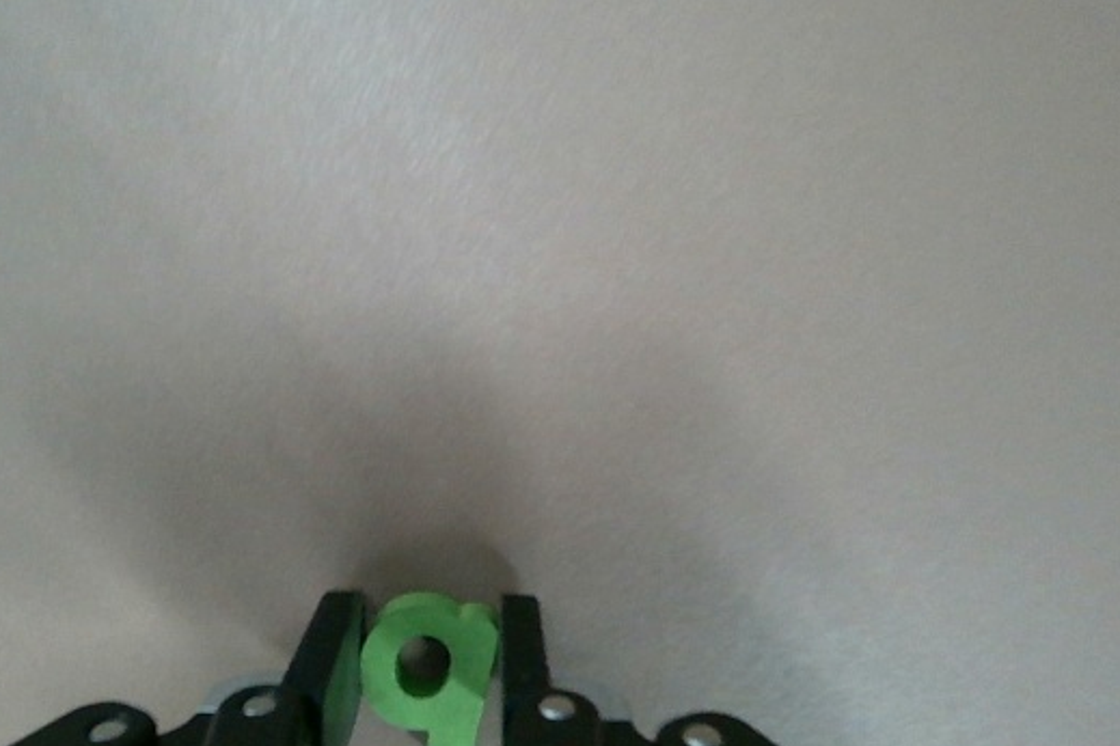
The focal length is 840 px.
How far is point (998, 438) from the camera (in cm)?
15.8
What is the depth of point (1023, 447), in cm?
15.8
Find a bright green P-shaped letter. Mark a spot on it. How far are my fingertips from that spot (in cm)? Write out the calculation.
Where the fingertips would meet: pixel (426, 668), depth ≈ 16.4 cm
Bright green P-shaped letter: pixel (424, 673), depth ≈ 15.3 cm
Forward = object depth − fingertip depth = 15.3 − 16.4 = -1.1 cm
Right of the fingertips ≈ 0.0 cm
Down from the fingertips ≈ -0.3 cm
Straight-line distance = √(forward² + right² + down²) = √((-1.1)² + 0.0² + (-0.3)²) = 1.1 cm
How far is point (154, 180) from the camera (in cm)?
15.0
